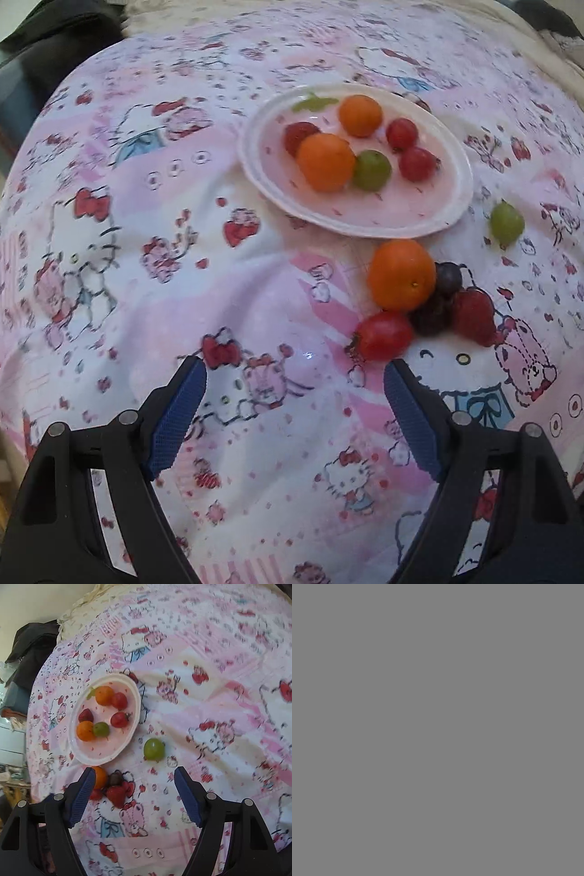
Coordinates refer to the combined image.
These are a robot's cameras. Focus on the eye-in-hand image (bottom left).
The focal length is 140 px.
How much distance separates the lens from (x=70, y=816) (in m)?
0.057

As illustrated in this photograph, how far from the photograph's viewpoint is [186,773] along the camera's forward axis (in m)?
0.100

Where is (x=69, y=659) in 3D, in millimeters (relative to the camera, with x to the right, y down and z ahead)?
(-314, -303, 460)

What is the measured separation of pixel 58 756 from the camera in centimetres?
33.1

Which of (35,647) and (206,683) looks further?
(35,647)

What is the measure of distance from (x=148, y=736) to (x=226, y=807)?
0.551ft

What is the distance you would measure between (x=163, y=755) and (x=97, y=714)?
0.613 feet

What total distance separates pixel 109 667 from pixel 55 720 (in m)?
0.221

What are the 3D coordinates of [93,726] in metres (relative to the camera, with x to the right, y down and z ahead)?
(-0.105, -0.007, 0.264)

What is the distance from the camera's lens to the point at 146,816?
0.170m

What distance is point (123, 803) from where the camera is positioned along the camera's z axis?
0.648 ft

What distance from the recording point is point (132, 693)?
25.6cm

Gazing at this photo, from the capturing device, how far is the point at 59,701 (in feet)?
1.271

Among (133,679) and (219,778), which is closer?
(219,778)

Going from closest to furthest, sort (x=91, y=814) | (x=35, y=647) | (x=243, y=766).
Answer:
(x=243, y=766) < (x=91, y=814) < (x=35, y=647)

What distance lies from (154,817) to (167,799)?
0.030 metres

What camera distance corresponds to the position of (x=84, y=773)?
9.8 centimetres
